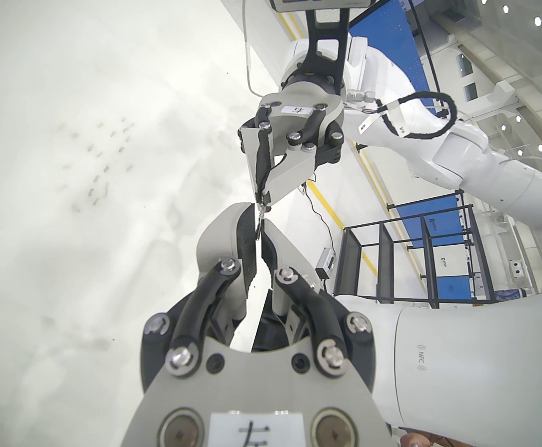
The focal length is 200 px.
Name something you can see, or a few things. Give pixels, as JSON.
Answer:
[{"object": "key", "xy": [261, 214]}]

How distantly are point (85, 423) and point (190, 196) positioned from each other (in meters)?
0.258

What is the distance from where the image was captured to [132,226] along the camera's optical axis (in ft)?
0.718

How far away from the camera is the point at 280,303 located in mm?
88

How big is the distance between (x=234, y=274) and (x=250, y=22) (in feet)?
7.935

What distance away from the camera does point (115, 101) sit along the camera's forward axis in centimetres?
22.1

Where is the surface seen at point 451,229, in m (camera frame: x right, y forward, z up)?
(3.358, 3.463, -0.106)

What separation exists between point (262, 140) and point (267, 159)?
0.013 metres

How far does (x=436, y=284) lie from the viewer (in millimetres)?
1549

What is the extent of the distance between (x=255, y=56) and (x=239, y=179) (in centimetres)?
32.4

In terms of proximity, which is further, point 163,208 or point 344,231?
point 344,231

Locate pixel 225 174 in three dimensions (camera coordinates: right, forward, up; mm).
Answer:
(-62, 332, 81)

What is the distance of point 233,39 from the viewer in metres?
0.402

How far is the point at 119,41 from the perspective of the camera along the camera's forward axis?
23.1 cm

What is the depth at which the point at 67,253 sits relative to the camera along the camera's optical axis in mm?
174

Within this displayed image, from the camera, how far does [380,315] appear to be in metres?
0.404

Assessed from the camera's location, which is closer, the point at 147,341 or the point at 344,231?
the point at 147,341

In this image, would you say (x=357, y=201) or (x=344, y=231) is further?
(x=357, y=201)
